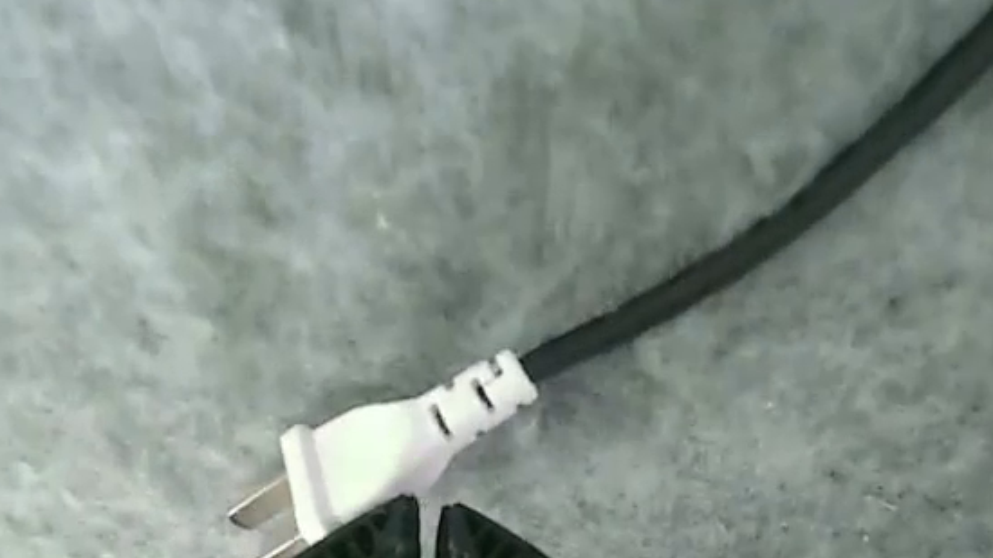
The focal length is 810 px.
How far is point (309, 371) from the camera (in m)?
0.130
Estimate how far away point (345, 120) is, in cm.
11.5
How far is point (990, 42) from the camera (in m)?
0.108
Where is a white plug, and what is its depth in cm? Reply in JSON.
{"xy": [378, 454], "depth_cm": 12.3}
